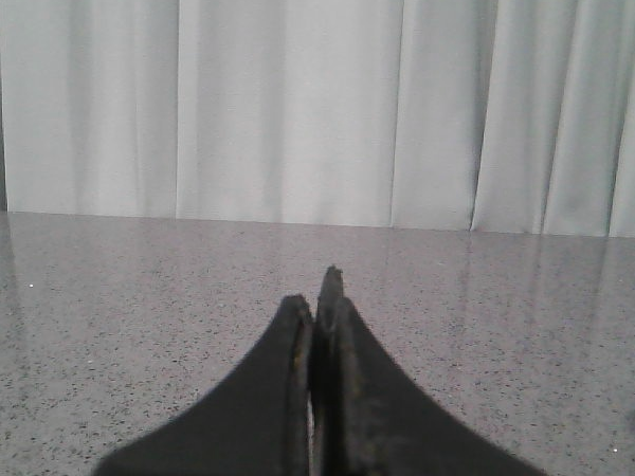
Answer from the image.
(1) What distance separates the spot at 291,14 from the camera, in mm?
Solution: 693
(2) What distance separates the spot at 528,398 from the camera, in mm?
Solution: 336
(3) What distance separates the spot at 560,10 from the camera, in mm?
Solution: 676
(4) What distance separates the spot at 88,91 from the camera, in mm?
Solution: 730
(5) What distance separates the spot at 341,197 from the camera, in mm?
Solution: 761
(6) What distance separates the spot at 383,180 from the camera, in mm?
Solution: 749
